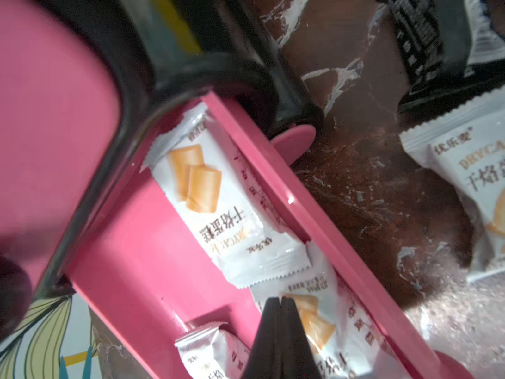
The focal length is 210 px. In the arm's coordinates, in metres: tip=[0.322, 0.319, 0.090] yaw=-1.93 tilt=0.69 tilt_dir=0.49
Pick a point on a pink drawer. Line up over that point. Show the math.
Pink drawer: pixel (137, 256)
Going straight down, the gripper lands at: (333, 257)
Gap right in the image ≈ -0.129 m
Gap up in the image ≈ -0.001 m
Image right, in the arm's axes = (cos(yaw), sin(yaw)) = (cos(-1.93), sin(-1.93)) = (-0.352, -0.936)
Image up, in the arm's axes = (-sin(yaw), cos(yaw)) = (0.936, -0.352)
Move = gap right × image right + gap up × image up = -0.129 × (-0.352, -0.936) + (-0.001) × (0.936, -0.352) = (0.044, 0.121) m
Goal = tip + move = (0.322, 0.319) + (0.044, 0.121) = (0.366, 0.440) m
Length of the move = √(0.044² + 0.121²) = 0.129 m
Lined up before the move (within 0.02 m)? 0.129 ≥ 0.02, so no
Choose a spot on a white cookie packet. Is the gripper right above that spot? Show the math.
White cookie packet: pixel (328, 315)
Going straight down, the gripper lands at: (333, 257)
Gap right in the image ≈ 0.018 m, after correcting for the viewing angle (in raw pixels, the point is left of the landing spot)
Gap up in the image ≈ -0.003 m
Image right, in the arm's axes = (cos(yaw), sin(yaw)) = (cos(-1.93), sin(-1.93)) = (-0.352, -0.936)
Image up, in the arm's axes = (-sin(yaw), cos(yaw)) = (0.936, -0.352)
Move = gap right × image right + gap up × image up = 0.018 × (-0.352, -0.936) + (-0.003) × (0.936, -0.352) = (-0.009, -0.016) m
Goal = tip + move = (0.322, 0.319) + (-0.009, -0.016) = (0.313, 0.303) m
Length of the move = √((-0.009)² + (-0.016)²) = 0.018 m
Lined up (within 0.02 m)? 0.018 < 0.02, so yes
